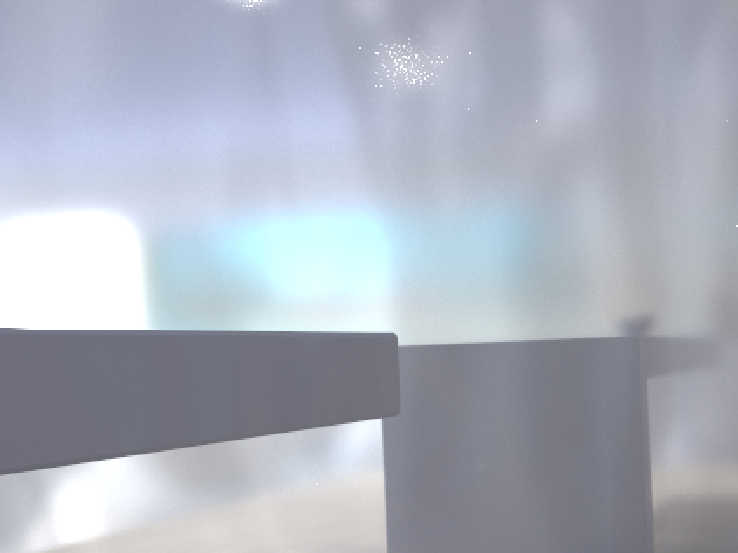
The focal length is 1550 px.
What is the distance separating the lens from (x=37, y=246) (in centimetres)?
261

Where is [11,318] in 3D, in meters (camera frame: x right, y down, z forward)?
(-0.60, 0.07, 2.63)

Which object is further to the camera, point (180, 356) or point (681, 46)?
point (681, 46)

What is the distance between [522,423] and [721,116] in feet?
1.77

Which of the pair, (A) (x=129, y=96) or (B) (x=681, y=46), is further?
(A) (x=129, y=96)

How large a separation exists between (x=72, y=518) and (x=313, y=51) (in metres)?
0.86

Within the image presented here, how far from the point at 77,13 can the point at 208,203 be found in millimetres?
397

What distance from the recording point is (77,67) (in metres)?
2.59

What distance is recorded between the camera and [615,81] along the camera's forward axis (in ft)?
7.50

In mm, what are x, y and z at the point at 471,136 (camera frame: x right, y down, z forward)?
(157, -212, 2358)

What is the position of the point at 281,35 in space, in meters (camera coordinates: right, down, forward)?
(-0.14, -0.38, 2.48)

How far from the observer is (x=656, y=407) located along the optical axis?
2.28 m

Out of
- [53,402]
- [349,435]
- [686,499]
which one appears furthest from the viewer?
[349,435]

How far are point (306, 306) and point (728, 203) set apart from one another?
68 centimetres

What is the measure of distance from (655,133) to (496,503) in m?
0.60

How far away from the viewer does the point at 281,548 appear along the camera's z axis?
2.42 m

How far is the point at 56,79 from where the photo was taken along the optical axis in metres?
2.61

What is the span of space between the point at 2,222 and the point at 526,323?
0.92 metres

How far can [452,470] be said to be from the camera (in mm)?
2351

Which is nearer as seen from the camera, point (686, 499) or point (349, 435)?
point (686, 499)

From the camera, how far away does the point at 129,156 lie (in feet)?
8.34

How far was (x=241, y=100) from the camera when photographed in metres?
2.49

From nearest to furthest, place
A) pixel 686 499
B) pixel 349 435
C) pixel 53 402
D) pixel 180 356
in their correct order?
pixel 53 402 → pixel 180 356 → pixel 686 499 → pixel 349 435
